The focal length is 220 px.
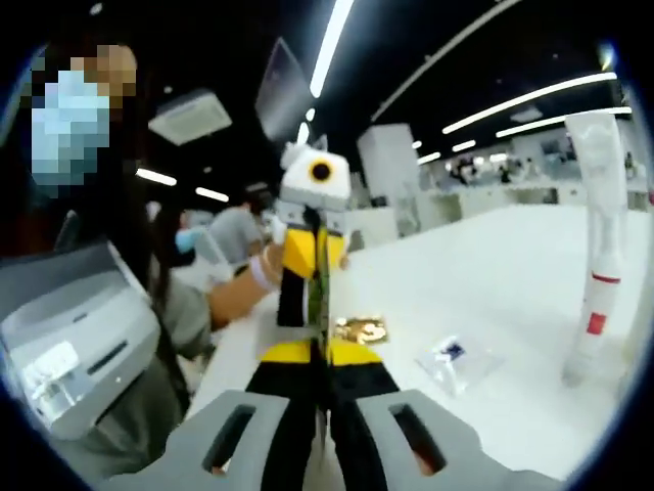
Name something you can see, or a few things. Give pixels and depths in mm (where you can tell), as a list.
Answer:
- white tube (601,235)
- gold packet (360,329): 239 mm
- sachet (321,292)
- clear packet (450,355)

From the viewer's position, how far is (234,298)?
33.9 centimetres

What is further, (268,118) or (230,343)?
(268,118)

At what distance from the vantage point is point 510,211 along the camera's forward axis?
613mm

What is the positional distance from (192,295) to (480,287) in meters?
0.430

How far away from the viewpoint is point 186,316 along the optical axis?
0.267m

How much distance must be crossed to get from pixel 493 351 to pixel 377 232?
1.995 meters

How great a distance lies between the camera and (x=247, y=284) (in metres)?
0.334

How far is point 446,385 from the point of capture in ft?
0.398

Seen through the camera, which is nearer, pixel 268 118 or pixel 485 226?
pixel 485 226

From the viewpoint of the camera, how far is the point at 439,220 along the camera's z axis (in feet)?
9.750

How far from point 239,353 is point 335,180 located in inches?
9.49

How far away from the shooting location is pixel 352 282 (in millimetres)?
404

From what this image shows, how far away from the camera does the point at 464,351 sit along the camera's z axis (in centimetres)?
14.6

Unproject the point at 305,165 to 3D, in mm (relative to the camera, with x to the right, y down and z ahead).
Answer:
(-21, -90, 233)

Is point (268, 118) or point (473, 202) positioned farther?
point (473, 202)

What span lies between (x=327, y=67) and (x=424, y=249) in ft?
7.979

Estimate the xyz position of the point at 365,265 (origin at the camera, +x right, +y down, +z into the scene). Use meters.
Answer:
(0.094, 0.045, 0.491)
